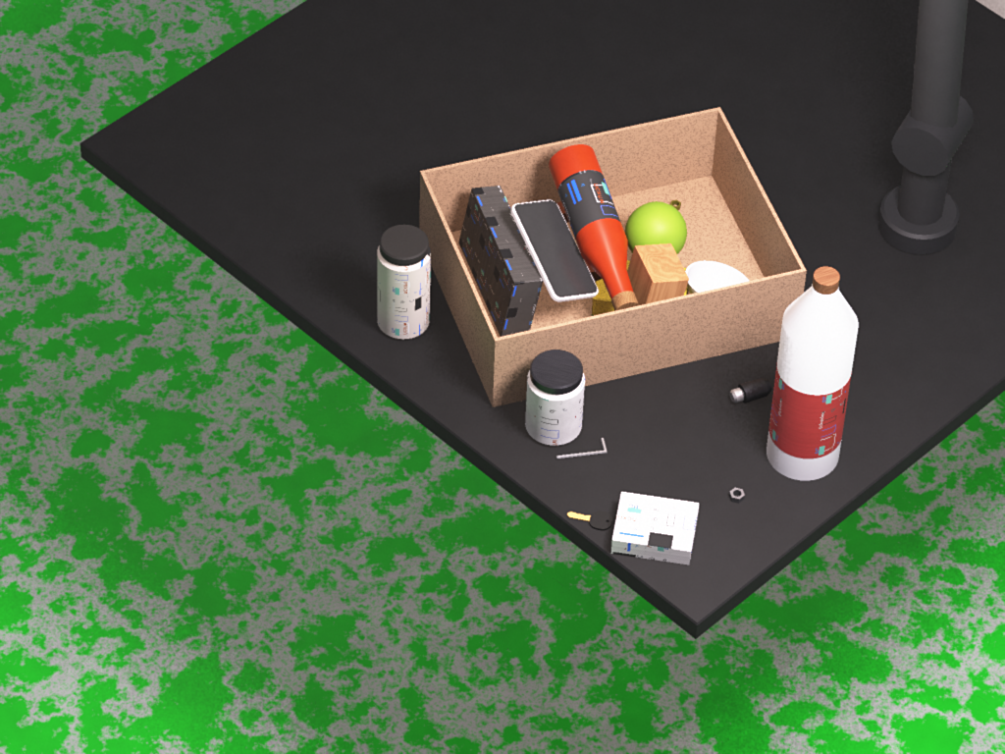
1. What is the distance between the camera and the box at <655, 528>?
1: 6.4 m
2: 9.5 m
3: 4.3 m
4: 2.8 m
3
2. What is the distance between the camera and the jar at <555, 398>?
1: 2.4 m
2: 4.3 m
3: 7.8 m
2
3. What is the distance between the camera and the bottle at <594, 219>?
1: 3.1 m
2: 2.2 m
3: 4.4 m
3
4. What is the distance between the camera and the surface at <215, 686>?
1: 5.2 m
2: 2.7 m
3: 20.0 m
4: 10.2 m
1
